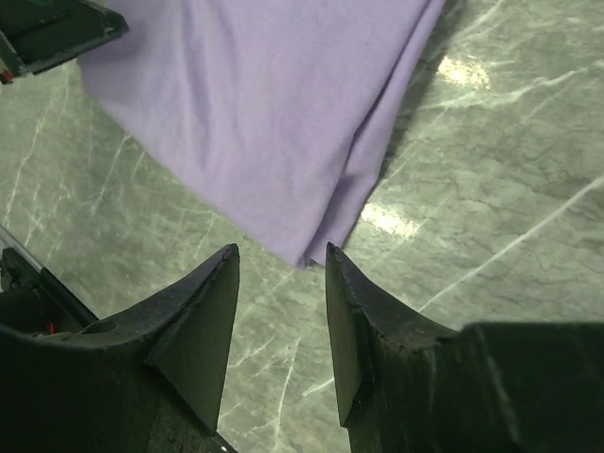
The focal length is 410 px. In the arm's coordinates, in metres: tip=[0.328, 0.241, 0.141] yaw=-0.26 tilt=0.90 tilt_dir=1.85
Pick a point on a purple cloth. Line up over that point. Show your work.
Purple cloth: at (258, 75)
Going straight down, the gripper lands at: (398, 210)
Gap right in the picture ≈ -0.085 m
Gap up in the picture ≈ 0.085 m
Picture right, in the arm's axes = (cos(yaw), sin(yaw)) = (cos(-0.26), sin(-0.26)) = (0.966, -0.257)
Picture up, in the arm's axes = (-sin(yaw), cos(yaw)) = (0.257, 0.966)
Move = gap right × picture right + gap up × picture up = -0.085 × (0.966, -0.257) + 0.085 × (0.257, 0.966) = (-0.060, 0.104) m
Goal = tip + move = (0.328, 0.241) + (-0.060, 0.104) = (0.268, 0.345) m
Length of the move = √((-0.060)² + 0.104²) = 0.120 m
Lined up already (within 0.02 m)? 0.120 ≥ 0.02, so no
